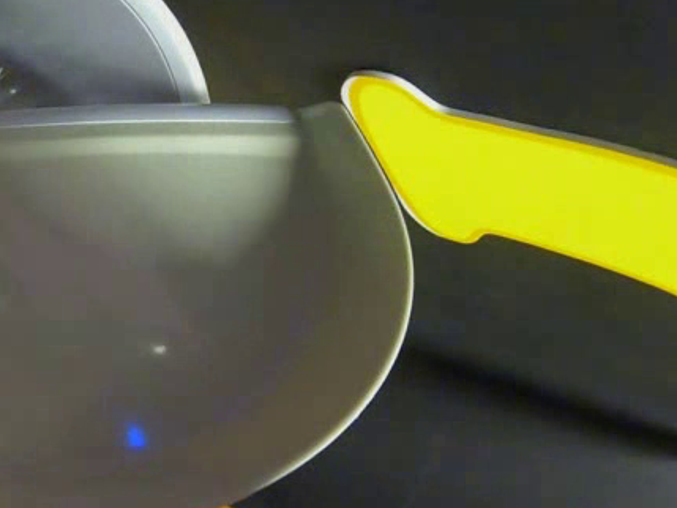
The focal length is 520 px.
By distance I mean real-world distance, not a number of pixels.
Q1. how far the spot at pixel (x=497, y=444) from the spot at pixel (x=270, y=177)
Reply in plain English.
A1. Roughly 49.2 cm in a straight line.

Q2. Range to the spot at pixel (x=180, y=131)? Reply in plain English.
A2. It's roughly 17.2 cm from the lens.

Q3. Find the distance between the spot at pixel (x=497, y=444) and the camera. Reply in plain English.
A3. That's 53.2 cm.

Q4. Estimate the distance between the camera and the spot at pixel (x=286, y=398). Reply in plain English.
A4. 15.2 cm.

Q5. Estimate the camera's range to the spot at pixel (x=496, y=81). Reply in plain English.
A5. That's 20.1 cm.

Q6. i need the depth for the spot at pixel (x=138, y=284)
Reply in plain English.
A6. It's 15.9 cm away.

